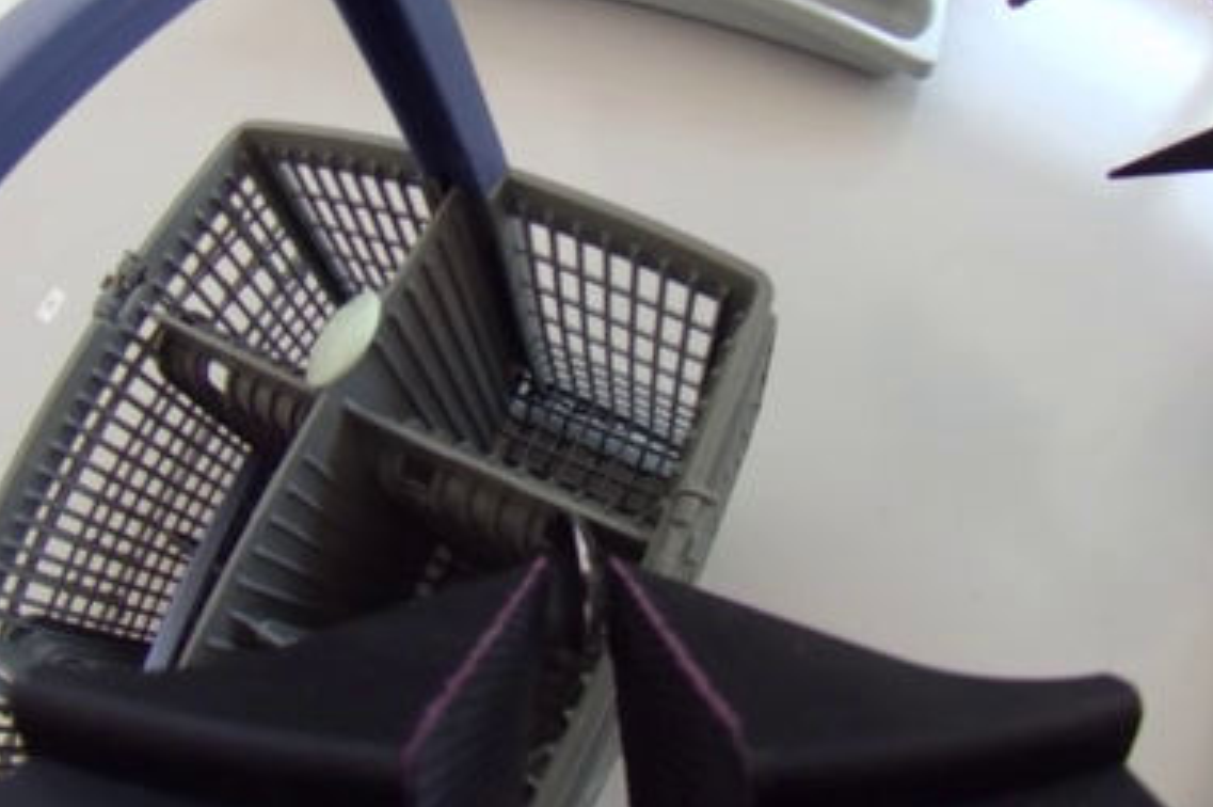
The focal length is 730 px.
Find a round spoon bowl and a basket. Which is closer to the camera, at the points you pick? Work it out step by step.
Round spoon bowl: at (353, 344), depth ≈ 14.7 cm
Basket: at (545, 347), depth ≈ 21.5 cm
Compare the depths: 14.7 < 21.5
Answer: round spoon bowl
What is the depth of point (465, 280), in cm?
17.5
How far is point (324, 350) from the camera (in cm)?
14.7
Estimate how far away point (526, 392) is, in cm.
23.7
